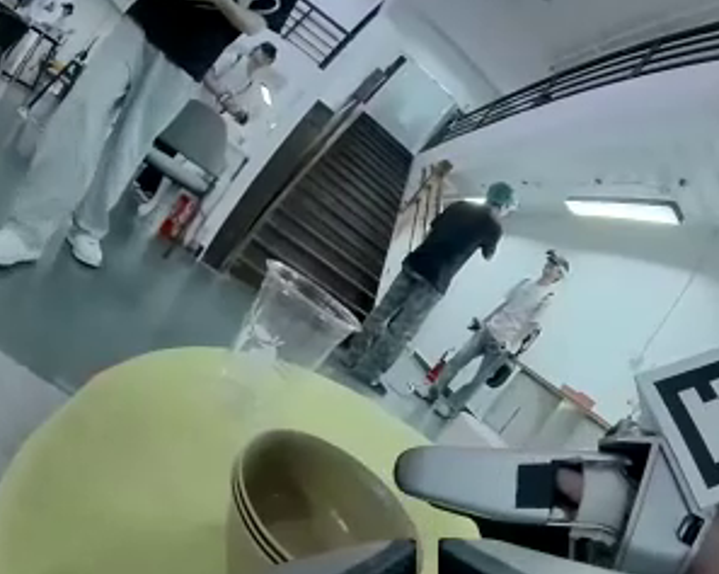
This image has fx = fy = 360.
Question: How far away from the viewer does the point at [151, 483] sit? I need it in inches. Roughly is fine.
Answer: 7 in

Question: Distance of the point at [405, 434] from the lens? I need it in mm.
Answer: 523 mm

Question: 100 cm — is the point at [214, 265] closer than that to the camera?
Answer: No

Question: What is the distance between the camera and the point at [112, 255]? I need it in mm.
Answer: 1678 mm

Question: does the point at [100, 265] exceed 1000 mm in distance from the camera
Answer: Yes

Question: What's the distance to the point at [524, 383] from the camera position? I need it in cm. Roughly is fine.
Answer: 237 cm

